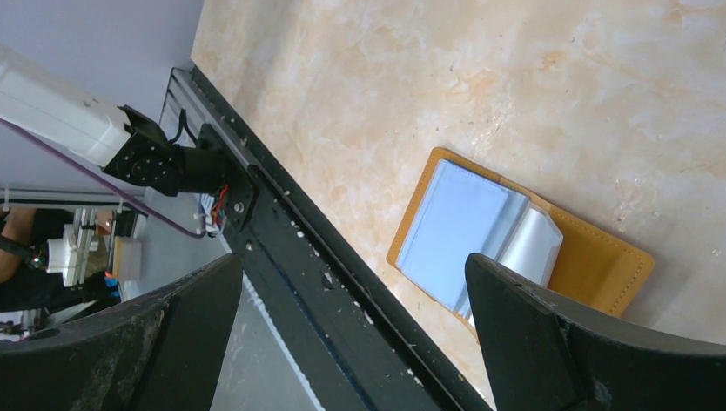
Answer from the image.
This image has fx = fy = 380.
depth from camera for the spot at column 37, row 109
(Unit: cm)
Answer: 35.2
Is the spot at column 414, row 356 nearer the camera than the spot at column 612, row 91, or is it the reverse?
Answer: spot at column 612, row 91
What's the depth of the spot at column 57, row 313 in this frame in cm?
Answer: 239.2
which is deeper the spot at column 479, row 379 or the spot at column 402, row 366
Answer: spot at column 402, row 366
